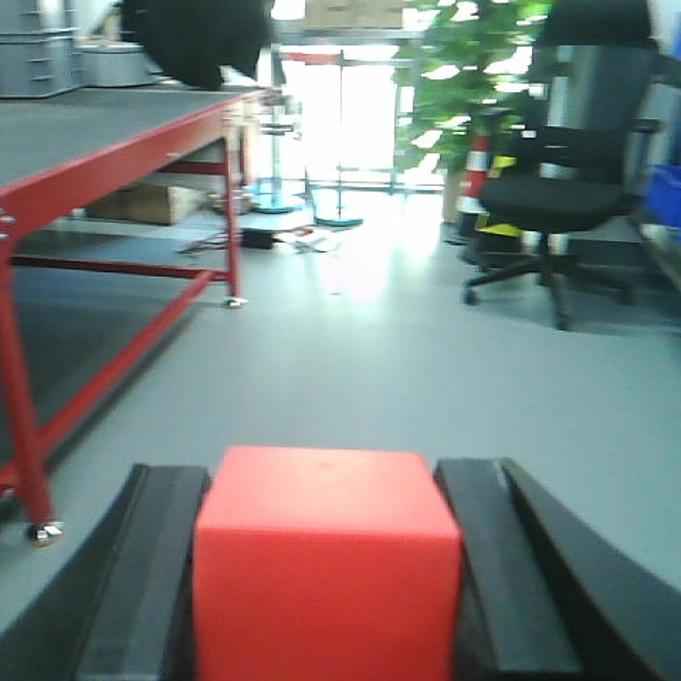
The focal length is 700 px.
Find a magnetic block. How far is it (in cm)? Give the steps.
Position in the image: (328, 549)
Opposite edges: (195, 563), (460, 563)
Apparent span = 460 - 195 = 265 px
Physical span: about 3.3 cm
Distance = focal length * physical span / apparent span = 700 * 3.3 / 265 = 8.7 cm
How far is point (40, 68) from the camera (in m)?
2.261
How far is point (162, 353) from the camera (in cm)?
241.0
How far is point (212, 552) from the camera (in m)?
0.086
